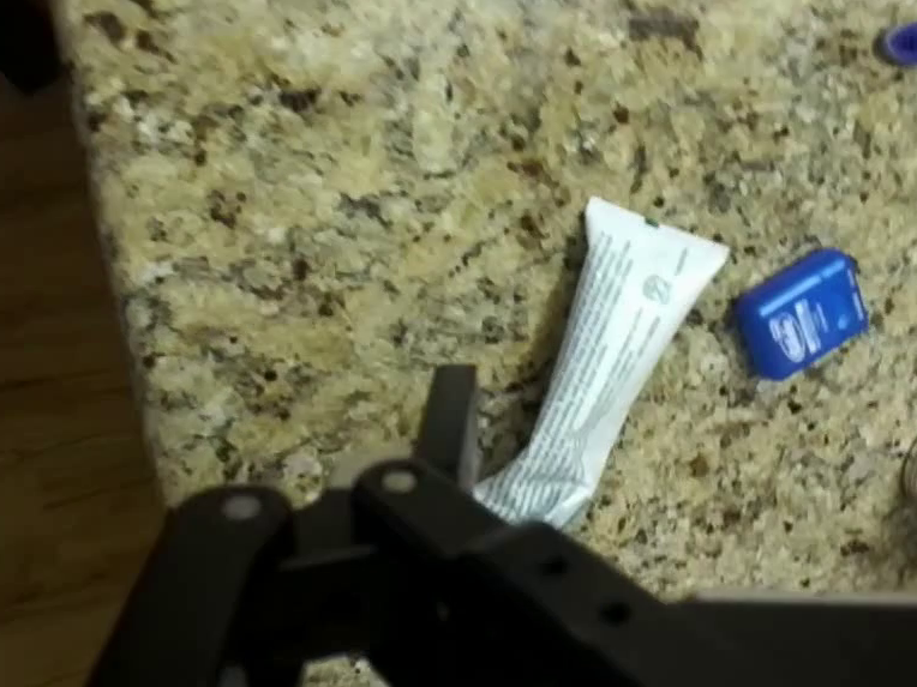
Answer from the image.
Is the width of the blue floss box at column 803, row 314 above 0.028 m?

yes

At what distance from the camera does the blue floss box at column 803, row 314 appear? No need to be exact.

Around 36 cm.

